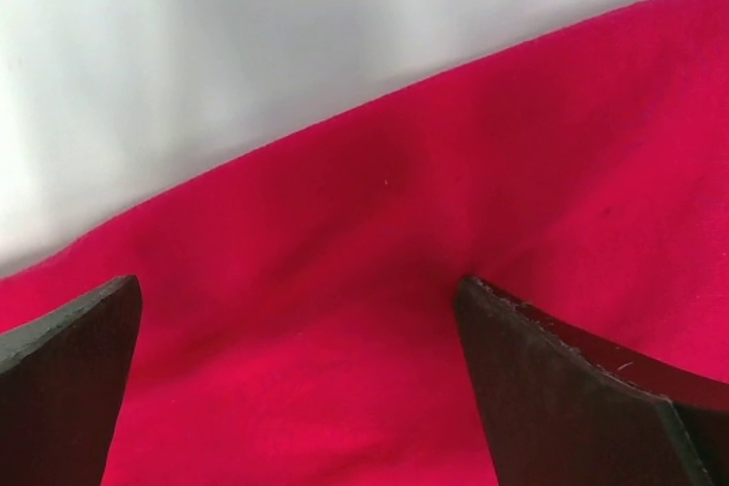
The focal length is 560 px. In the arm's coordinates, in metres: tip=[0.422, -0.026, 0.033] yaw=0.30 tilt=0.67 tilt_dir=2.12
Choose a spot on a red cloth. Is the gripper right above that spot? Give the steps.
Red cloth: at (309, 421)
Where the gripper would land: (305, 272)
Error right in the image ~ 0.001 m
Error up in the image ~ -0.051 m
Image right, in the arm's axes = (cos(yaw), sin(yaw)) = (cos(0.30), sin(0.30)) = (0.955, 0.296)
Image up, in the arm's axes = (-sin(yaw), cos(yaw)) = (-0.296, 0.955)
Move = error right * image right + error up * image up = 0.001 * (0.955, 0.296) + (-0.051) * (-0.296, 0.955) = (0.016, -0.048) m
Target = tip + move = (0.422, -0.026) + (0.016, -0.048) = (0.438, -0.074) m
Length of the move = sqrt(0.016**2 + (-0.048)**2) = 0.051 m
Lined up (within 0.02 m)? 0.051 >= 0.02, so no
